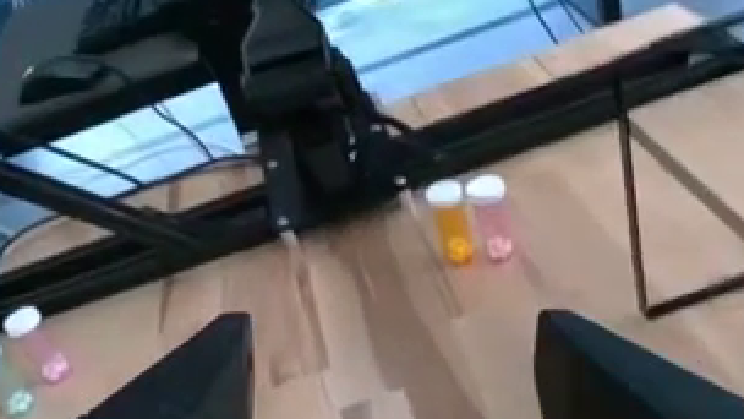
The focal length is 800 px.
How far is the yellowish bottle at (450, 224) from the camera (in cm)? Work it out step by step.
Physical size ≈ 6.2 cm
Edge pixels: (441, 181), (459, 262)
Apparent size = √((459 - 441)² + (262 - 181)²) = 83 px
Distance = focal length · physical size / apparent size = 800 · 6.2 / 83 = 59.8 cm
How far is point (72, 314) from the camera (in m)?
0.69
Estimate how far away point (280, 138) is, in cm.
75.0
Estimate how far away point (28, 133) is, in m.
0.97
